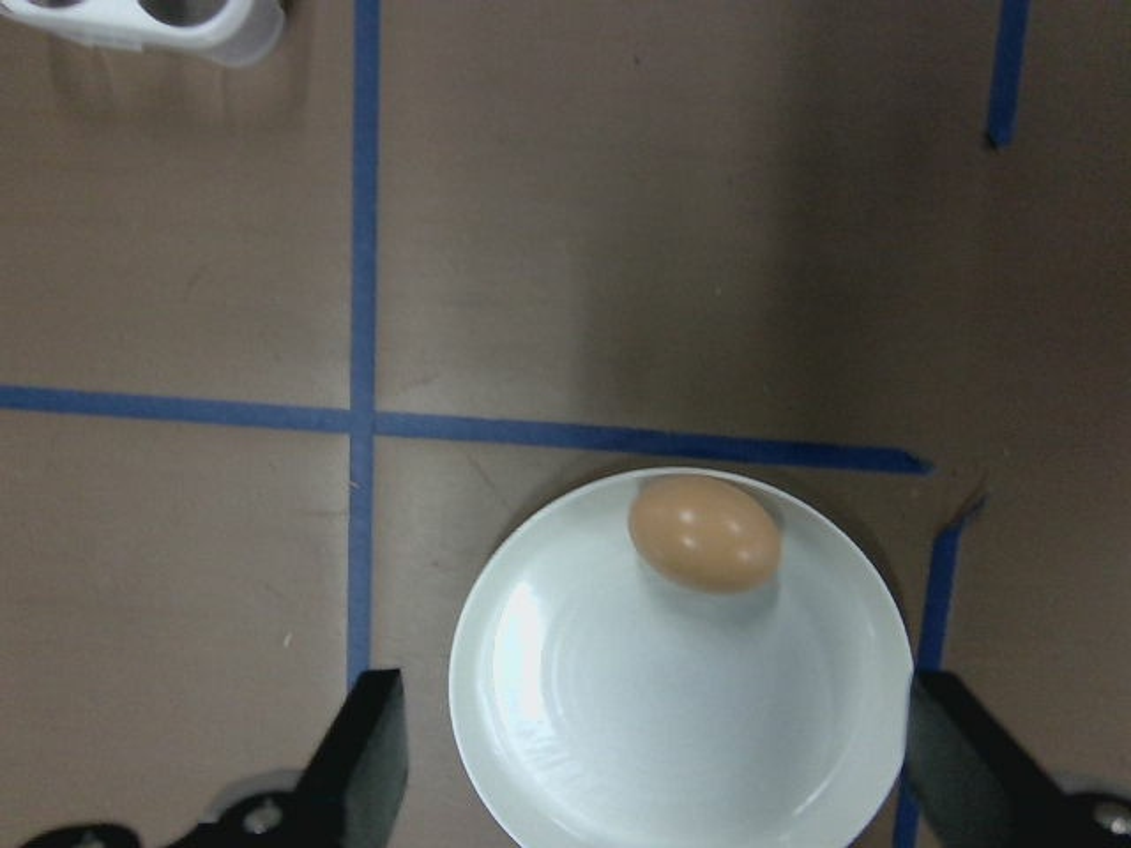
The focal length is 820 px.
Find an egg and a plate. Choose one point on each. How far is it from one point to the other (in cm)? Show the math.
Egg: at (700, 530), depth ≈ 31.9 cm
Plate: at (638, 711), depth ≈ 34.4 cm
Offset in the image plane ≈ 8.2 cm
Depth offset = 34.4 - 31.9 = 2.5 cm
Total distance = sqrt(offset in the image plane^2 + depth offset^2) = sqrt(8.2^2 + 2.5^2) = 8.6 cm
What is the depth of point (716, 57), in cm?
31.1
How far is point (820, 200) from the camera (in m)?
0.32
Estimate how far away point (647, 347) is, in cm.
32.8
